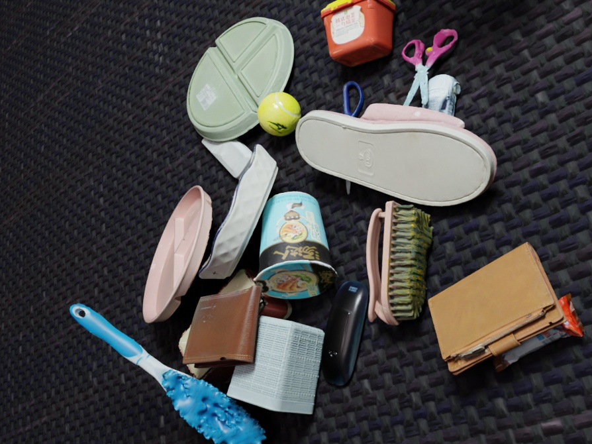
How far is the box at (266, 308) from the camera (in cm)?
87.8
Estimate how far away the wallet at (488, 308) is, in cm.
65.0
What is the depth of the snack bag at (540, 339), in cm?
63.2
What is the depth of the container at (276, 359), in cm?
79.8
